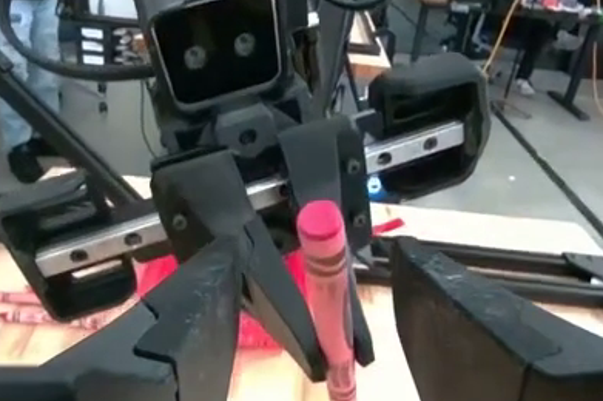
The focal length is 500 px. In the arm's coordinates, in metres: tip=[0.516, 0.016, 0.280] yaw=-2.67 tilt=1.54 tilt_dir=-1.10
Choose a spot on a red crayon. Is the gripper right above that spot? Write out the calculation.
Red crayon: at (321, 219)
Going straight down, the gripper lands at: (320, 307)
Error right in the picture ≈ -0.005 m
Error up in the picture ≈ -0.011 m, after correcting for the viewing angle (in raw pixels, the point is above the landing spot)
Picture right, in the arm's axes = (cos(yaw), sin(yaw)) = (cos(-2.67), sin(-2.67)) = (-0.891, -0.454)
Picture up, in the arm's axes = (-sin(yaw), cos(yaw)) = (0.454, -0.891)
Move = error right × picture right + error up × picture up = -0.005 × (-0.891, -0.454) + (-0.011) × (0.454, -0.891) = (-0.001, 0.012) m
Target = tip + move = (0.516, 0.016) + (-0.001, 0.012) = (0.515, 0.028) m
Distance to move = √((-0.001)² + 0.012²) = 0.012 m
Lined up (within 0.02 m)? 0.012 < 0.02, so yes
